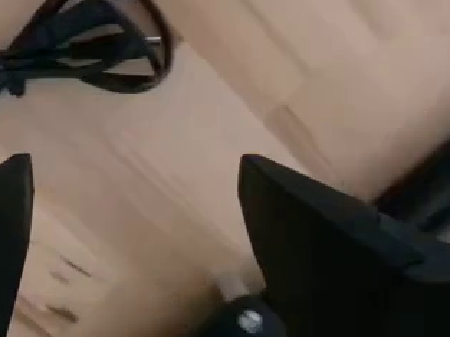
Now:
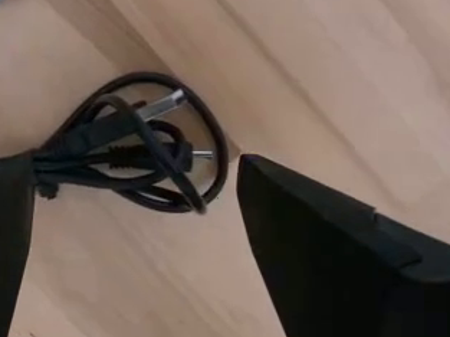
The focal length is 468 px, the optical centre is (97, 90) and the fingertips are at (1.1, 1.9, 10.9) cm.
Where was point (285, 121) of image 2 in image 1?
[215, 7]
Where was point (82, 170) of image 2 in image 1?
[48, 64]
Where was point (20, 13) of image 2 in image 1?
out of view
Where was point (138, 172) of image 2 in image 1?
[94, 61]
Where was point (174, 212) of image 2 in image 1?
[132, 91]
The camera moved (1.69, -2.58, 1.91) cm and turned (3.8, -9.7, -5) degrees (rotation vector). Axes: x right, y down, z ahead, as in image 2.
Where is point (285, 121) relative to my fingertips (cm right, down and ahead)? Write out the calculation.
Same point in image 1: (215, 7)
Lens distortion: small
Without the rotation = (215, 7) rotated by (-3.8, 9.7, 5) degrees = (308, 49)
Parallax in y = 49 − 121 = -72 px
Pixels from centre = 49 − 90 = -41 px
Depth = (focal length × move down − pixels from centre × move ahead) / parallax = (468 × (-2.58) − (-41) × 1.91) / (-72) = (-1207.44 − (-78.31)) / (-72) = -1129.13 / (-72) = 15.7 cm
Right of the camera = (x − centre x) × depth / focal length = (285 − 97) × 15.7 / 468 = 6.3 cm
Down from the camera = (y − centre y) × depth / focal length = (121 − 90) × 15.7 / 468 = 1.0 cm
Offset = (right, down, depth) − fingertips = (6.3, 1.0, 15.7) − (1.1, 1.9, 10.9) = (5.2, -0.9, 4.8) cm
Between the fingers? no
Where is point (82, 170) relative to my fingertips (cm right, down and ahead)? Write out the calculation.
Same point in image 1: (48, 64)
Lens distortion: small
Without the rotation = (48, 64) rotated by (-3.8, 9.7, 5) degrees = (128, 94)
Parallax in y = 94 − 170 = -76 px
Pixels from centre = 94 − 90 = 4 px
Depth = (focal length × move down − pixels from centre × move ahead) / parallax = (468 × (-2.58) − 4 × 1.91) / (-76) = (-1207.44 − 7.64) / (-76) = -1215.08 / (-76) = 16.0 cm
Right of the camera = (x − centre x) × depth / focal length = (82 − 97) × 16.0 / 468 = -0.5 cm
Down from the camera = (y − centre y) × depth / focal length = (170 − 90) × 16.0 / 468 = 2.7 cm
Offset = (right, down, depth) − fingertips = (-0.5, 2.7, 16.0) − (1.1, 1.9, 10.9) = (-1.6, 0.8, 5.1) cm
Between the fingers? no
